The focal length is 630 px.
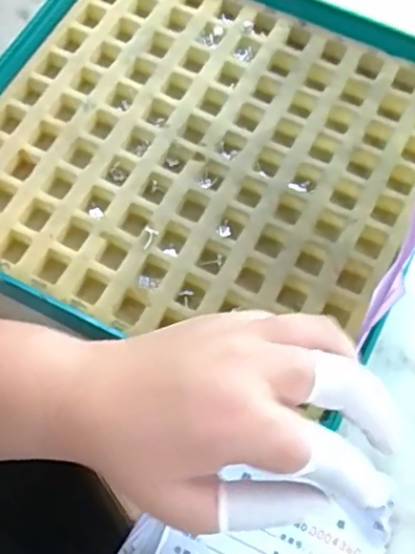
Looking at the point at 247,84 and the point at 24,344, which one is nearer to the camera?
the point at 24,344

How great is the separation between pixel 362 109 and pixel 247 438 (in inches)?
10.60

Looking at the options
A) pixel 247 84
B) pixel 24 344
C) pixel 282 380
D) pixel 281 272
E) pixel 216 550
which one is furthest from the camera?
pixel 247 84

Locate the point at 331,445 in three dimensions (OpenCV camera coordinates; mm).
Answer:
(45, 62, 228)

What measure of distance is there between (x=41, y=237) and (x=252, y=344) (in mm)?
164

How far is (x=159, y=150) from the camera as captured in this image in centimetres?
39.0

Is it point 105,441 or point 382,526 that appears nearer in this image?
point 105,441

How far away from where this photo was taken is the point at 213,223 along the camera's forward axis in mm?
369

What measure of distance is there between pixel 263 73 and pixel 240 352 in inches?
9.72

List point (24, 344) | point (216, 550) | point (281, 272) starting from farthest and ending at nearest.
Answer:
point (281, 272) > point (216, 550) > point (24, 344)

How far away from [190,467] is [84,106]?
25.7 centimetres

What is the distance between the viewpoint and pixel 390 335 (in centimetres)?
36.5

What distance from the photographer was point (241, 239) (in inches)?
14.31

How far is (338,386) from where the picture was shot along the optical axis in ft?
0.763

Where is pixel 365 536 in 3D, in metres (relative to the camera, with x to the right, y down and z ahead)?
(0.078, 0.128, 0.304)

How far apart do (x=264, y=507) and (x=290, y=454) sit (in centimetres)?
3.4

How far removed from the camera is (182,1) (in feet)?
1.494

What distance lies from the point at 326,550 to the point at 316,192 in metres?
0.202

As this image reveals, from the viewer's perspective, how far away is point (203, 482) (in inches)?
9.22

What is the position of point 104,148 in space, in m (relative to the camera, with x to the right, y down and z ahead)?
(-0.063, -0.077, 0.386)

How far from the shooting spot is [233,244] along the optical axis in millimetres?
365

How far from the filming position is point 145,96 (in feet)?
1.341
